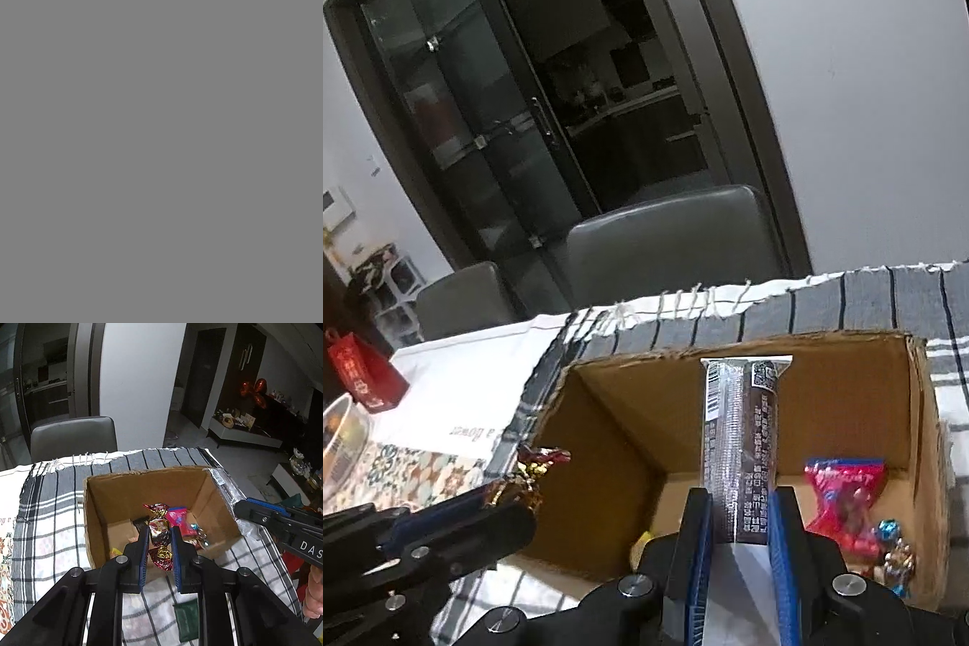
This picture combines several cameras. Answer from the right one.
lens-to-pixel (386, 334) distance (meters):
2.13
range delta pixel (493, 65) minus the long dark snack bar @ (740, 437) (meters):
1.25
deeper of pixel (569, 44) and pixel (968, 293):
pixel (569, 44)
line length the long dark snack bar @ (740, 437) to pixel (549, 346) (meters):
0.59
pixel (507, 407) depth estimate (meters):
0.61
